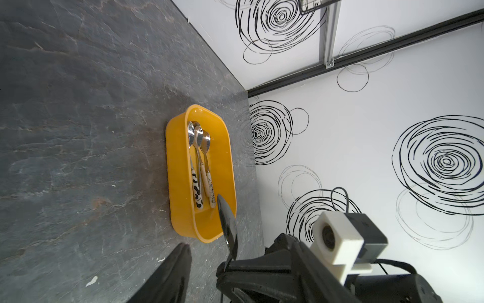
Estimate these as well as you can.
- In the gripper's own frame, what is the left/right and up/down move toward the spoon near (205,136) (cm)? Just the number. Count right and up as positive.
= -8.6, -6.7
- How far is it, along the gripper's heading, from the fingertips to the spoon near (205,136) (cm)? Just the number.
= 33.1
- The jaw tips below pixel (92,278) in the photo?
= no
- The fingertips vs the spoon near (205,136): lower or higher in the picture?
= lower
